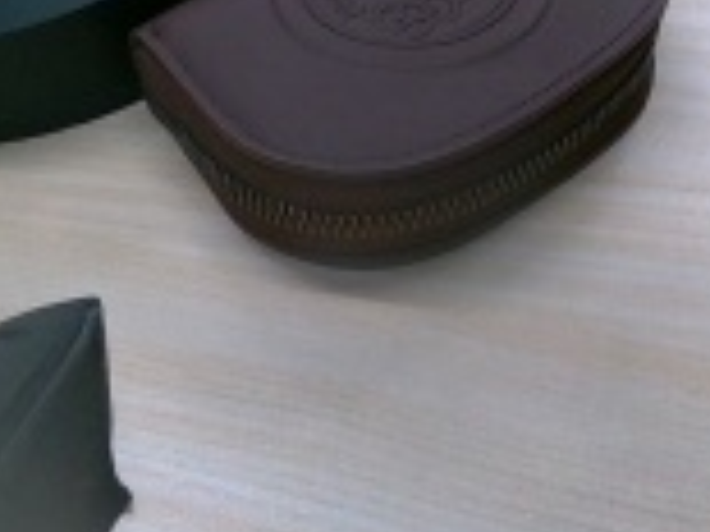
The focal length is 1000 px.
The point at (x=684, y=6) is more remote from the camera than the brown leather zip pouch at (x=419, y=43) by 4.0 cm.
Measured from the camera, the point at (x=588, y=249) is 19.7 cm away.
The distance between the lens and the point at (x=620, y=488) is 16.5 cm.
The point at (x=38, y=295) has a depth from the camera of 20.5 cm.
